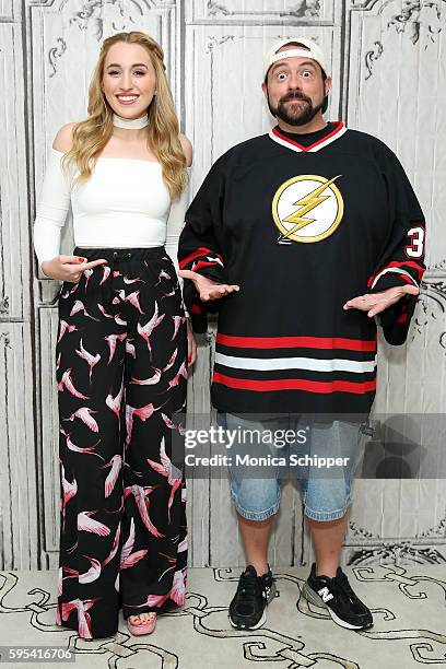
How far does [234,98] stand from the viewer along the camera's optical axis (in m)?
2.35

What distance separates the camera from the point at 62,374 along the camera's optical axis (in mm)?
2049

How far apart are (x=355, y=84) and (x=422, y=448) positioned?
126 centimetres

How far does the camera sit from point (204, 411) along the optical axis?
98.5 inches

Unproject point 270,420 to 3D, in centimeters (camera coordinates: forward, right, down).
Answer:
(220, 14, 26)

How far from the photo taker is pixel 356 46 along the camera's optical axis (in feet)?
7.66

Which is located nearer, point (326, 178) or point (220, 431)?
point (326, 178)

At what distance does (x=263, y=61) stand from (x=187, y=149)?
0.38 metres

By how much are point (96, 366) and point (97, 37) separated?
1.06 metres

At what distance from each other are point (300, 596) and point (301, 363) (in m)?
0.82

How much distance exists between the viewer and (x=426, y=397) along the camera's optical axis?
8.35 ft

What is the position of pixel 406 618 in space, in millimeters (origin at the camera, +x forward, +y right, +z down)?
(2246, 564, 874)

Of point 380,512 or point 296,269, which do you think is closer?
point 296,269

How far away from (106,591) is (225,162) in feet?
4.29

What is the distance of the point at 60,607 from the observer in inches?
85.4

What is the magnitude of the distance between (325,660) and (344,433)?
0.64 metres

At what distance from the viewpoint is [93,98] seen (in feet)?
6.81

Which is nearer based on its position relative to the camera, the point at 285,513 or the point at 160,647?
the point at 160,647

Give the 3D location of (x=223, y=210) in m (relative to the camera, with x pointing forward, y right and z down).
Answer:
(2.15, 0.00, -0.37)

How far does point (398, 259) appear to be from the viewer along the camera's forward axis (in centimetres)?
211

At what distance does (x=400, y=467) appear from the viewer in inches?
102
